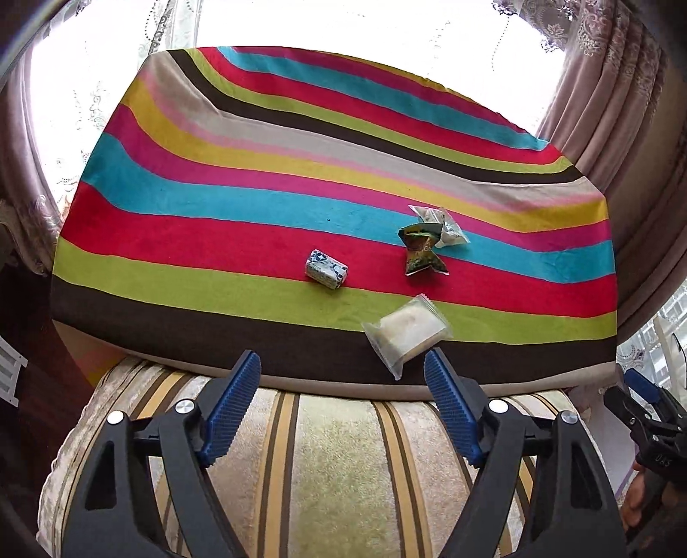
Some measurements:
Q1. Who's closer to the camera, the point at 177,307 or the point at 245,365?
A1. point at 245,365

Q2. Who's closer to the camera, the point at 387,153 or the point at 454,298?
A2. point at 454,298

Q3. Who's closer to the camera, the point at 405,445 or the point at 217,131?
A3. point at 405,445

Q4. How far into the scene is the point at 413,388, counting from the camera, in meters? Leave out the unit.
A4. 0.188

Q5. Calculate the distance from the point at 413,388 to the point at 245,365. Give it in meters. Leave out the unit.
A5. 0.137

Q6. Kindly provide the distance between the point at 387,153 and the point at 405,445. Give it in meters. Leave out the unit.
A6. 0.444

